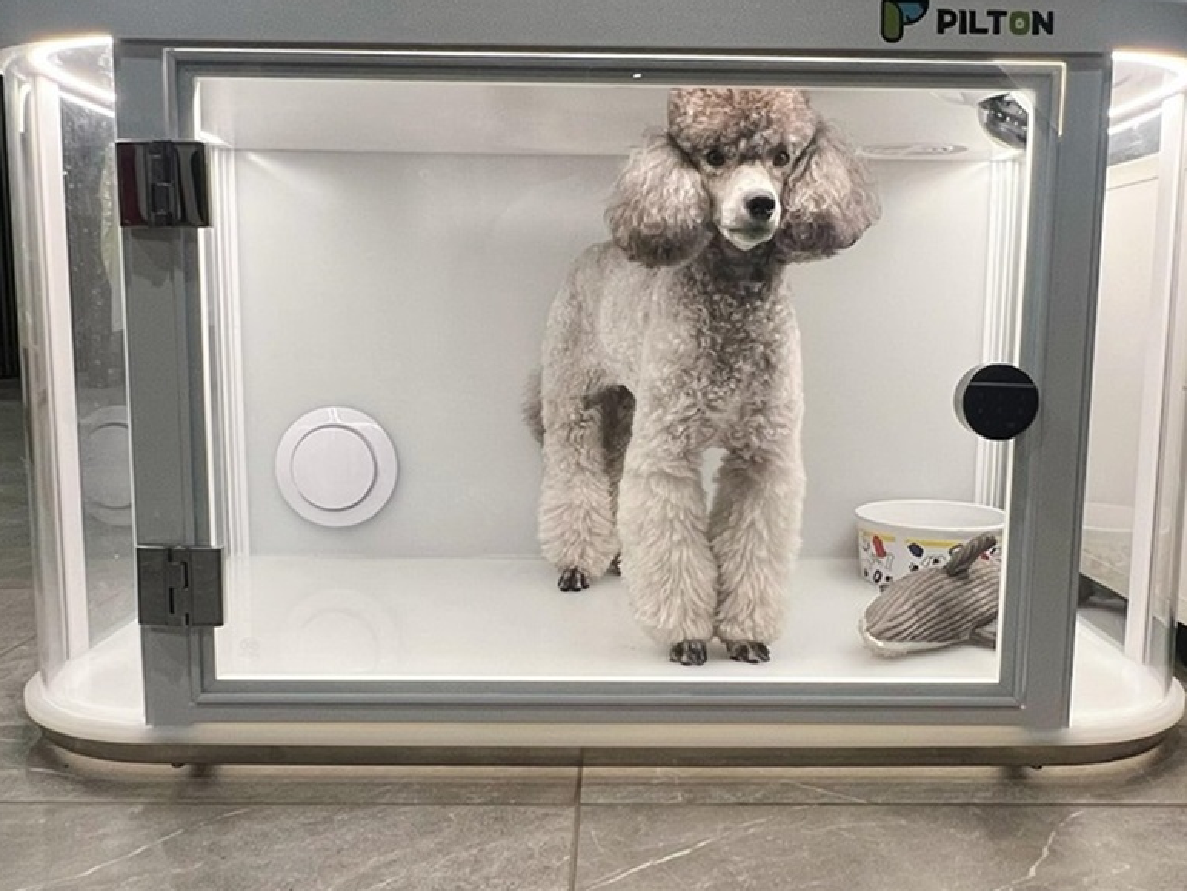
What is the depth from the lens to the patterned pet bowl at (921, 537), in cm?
114.9
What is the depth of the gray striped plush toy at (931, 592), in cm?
100.9
